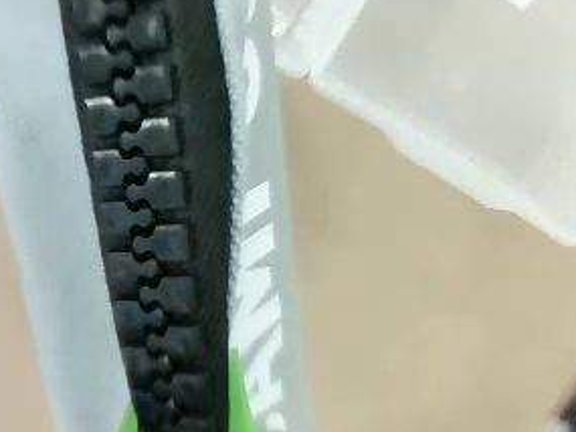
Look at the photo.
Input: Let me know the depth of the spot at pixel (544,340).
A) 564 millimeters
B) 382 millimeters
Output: A
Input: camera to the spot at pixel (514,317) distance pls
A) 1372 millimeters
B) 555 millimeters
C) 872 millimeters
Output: B
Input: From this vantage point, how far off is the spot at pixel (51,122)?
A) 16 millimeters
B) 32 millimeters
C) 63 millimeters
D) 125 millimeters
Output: D
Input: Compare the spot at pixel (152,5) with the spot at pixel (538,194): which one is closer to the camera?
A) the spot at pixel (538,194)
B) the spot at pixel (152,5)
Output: B
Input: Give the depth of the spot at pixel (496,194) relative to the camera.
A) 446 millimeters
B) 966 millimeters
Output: A
